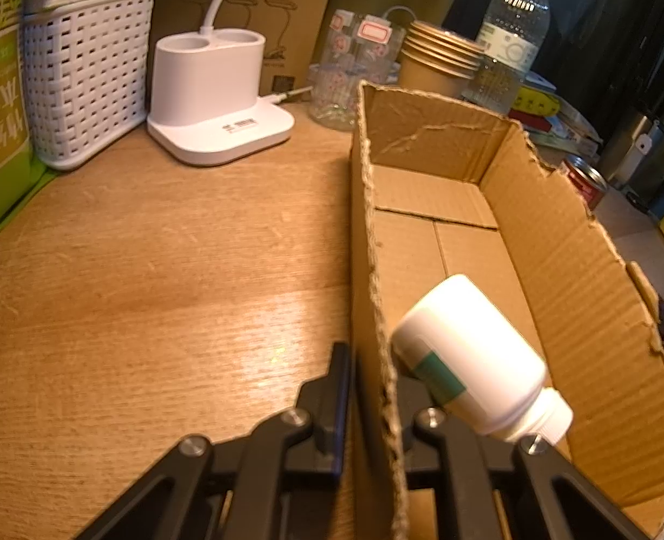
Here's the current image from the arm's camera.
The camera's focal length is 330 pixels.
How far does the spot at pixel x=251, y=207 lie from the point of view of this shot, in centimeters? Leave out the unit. 18.8
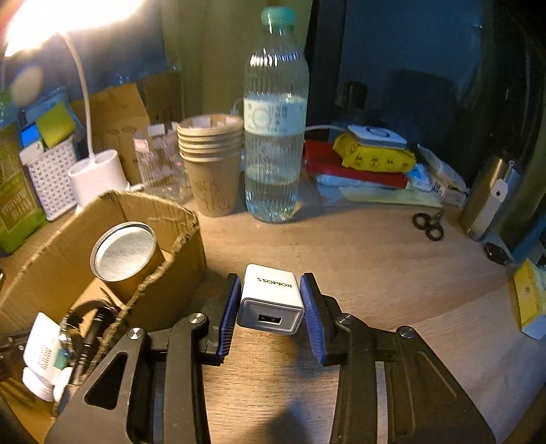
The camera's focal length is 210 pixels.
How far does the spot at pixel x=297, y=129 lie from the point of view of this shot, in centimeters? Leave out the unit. 18.3
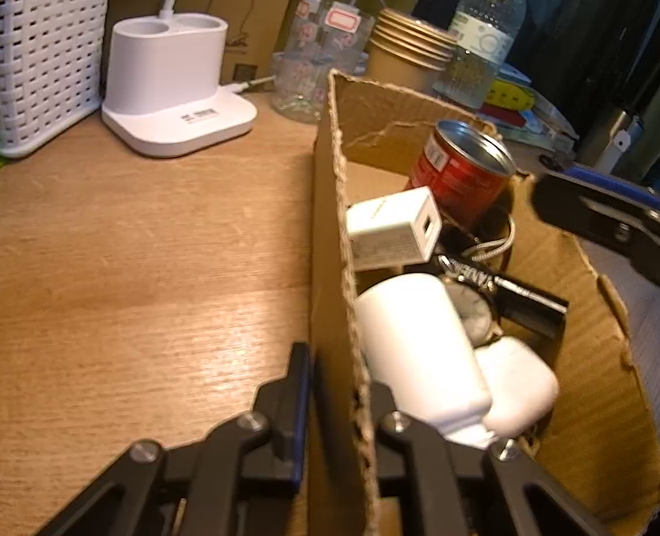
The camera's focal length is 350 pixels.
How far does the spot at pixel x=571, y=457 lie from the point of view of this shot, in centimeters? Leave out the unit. 11.1
